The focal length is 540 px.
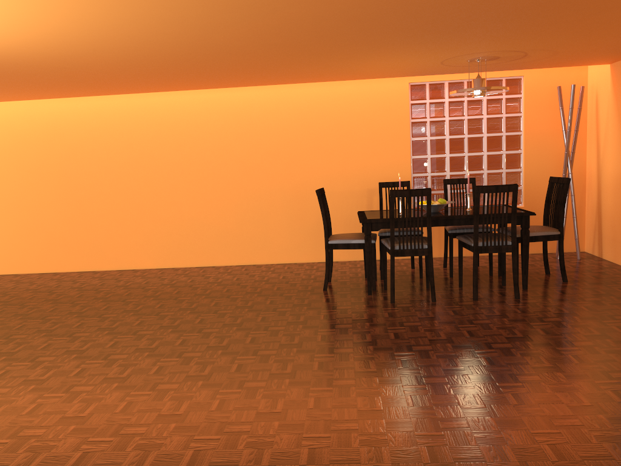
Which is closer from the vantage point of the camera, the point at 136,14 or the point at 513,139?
the point at 136,14

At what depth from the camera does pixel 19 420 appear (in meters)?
2.29

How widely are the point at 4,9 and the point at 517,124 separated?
173 inches

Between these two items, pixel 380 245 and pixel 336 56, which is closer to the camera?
pixel 336 56

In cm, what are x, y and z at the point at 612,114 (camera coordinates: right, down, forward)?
(260, -102, 463)

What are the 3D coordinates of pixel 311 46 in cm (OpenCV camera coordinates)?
(1, -113, 327)

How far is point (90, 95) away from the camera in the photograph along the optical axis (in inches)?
193

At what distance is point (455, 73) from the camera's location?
4.72m

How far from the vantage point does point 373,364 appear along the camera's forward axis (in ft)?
8.84

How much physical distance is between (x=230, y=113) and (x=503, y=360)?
365 cm

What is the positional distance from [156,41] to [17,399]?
194cm

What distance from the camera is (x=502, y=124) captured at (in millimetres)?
5183

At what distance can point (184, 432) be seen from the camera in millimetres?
2111

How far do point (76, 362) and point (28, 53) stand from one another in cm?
177

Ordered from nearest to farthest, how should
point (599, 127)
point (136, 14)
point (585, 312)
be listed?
point (136, 14)
point (585, 312)
point (599, 127)

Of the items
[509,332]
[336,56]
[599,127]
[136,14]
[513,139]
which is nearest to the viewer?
[136,14]

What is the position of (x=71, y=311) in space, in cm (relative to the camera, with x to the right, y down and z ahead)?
(-179, 59, 403)

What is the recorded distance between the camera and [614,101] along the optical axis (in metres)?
4.59

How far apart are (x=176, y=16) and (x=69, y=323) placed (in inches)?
90.2

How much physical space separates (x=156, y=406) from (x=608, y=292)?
10.3ft

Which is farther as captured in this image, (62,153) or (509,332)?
(62,153)

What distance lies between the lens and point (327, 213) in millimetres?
4444

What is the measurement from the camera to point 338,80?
4.76 m
